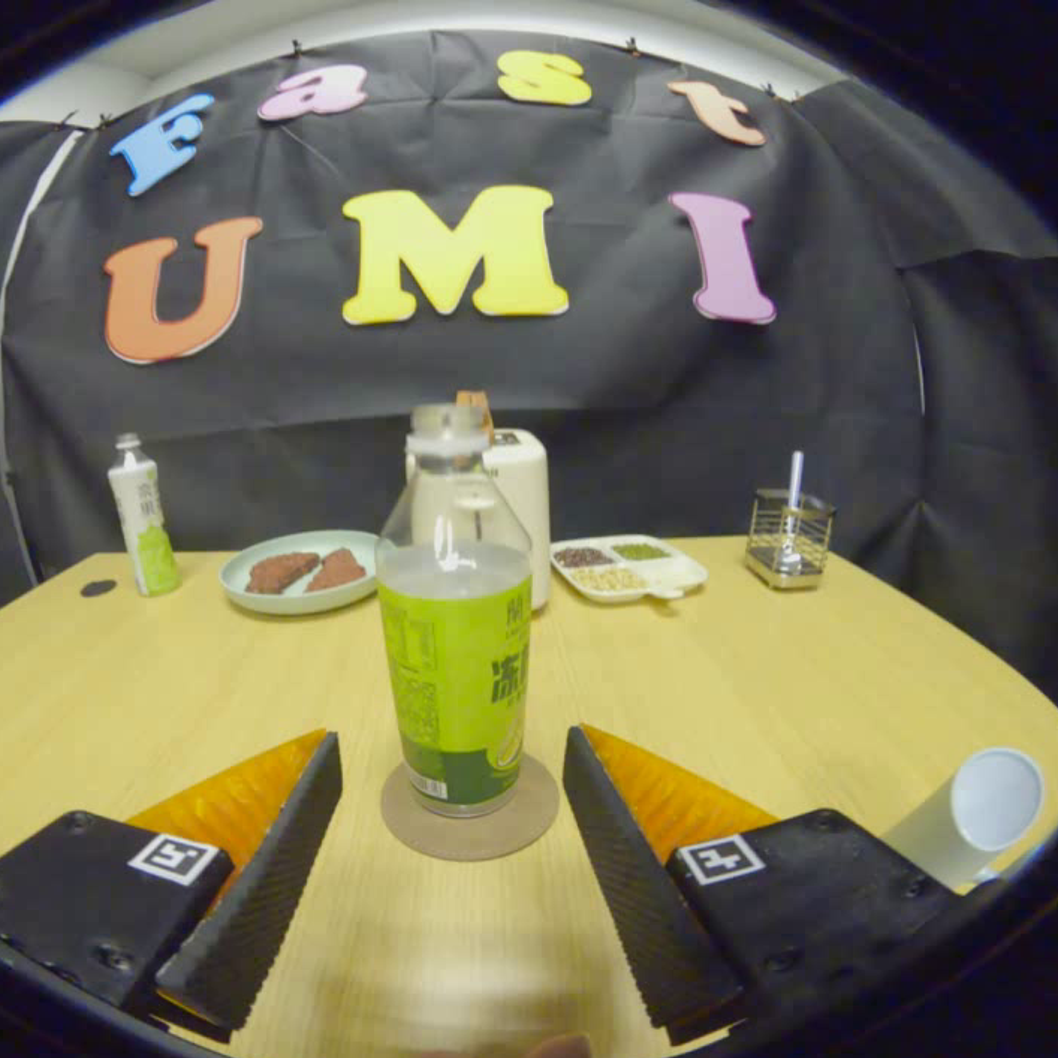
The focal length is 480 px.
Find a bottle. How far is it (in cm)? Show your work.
Position in the image: (455, 548)
Endpoints: (381, 609), (530, 612)
Size in pixels = √((530 - 381)² + (612 - 609)²) = 149 px
Physical size ≈ 5.2 cm
Distance = focal length × physical size / size in pixels = 480 × 5.2 / 149 = 16.8 cm
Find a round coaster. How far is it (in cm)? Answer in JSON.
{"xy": [488, 835], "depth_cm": 18.3}
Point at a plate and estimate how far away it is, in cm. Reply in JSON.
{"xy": [289, 603], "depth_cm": 42.2}
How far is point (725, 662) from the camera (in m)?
0.32
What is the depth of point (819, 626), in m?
0.35
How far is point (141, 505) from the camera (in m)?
0.45
